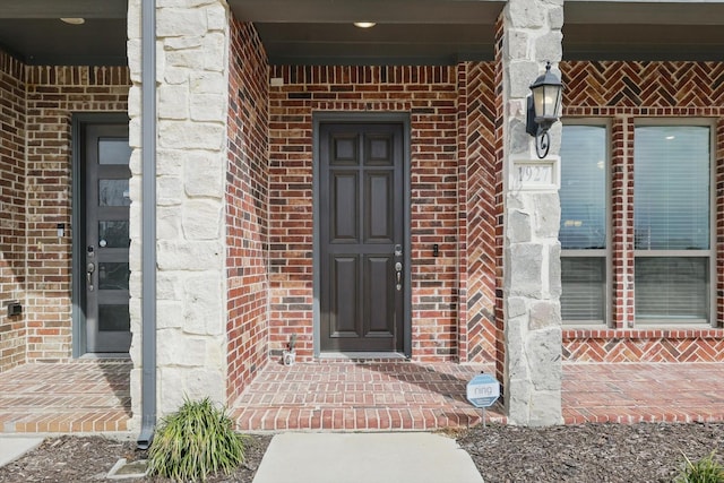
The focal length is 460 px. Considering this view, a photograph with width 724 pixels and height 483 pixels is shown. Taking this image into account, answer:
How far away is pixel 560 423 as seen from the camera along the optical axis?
295cm

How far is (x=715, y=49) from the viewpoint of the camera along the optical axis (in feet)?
14.1

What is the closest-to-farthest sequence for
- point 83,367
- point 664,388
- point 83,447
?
point 83,447 → point 664,388 → point 83,367

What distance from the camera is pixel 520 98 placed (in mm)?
2996

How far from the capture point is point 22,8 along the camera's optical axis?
10.3 feet

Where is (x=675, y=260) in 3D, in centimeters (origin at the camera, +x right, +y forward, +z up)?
(307, 451, -19)

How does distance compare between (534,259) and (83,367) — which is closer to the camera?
(534,259)

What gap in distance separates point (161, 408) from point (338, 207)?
2358 mm

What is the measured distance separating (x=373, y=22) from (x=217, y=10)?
106cm

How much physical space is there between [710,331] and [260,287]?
13.6ft

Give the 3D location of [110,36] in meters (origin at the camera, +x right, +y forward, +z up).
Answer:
(-2.15, 3.95, 1.75)

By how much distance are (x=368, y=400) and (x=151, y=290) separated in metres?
1.62

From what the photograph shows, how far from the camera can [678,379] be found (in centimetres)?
376

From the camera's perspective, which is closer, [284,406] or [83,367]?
[284,406]

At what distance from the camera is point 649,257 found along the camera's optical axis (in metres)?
4.50

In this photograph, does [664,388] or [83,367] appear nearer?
[664,388]

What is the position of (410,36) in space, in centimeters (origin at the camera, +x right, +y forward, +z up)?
(41, 396, 176)

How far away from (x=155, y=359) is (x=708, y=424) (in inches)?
138

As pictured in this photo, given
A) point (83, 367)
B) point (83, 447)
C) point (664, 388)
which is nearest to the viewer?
point (83, 447)

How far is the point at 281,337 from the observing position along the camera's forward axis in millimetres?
4352

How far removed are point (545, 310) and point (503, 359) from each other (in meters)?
0.43

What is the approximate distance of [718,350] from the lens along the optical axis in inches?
169

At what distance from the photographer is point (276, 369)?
162 inches
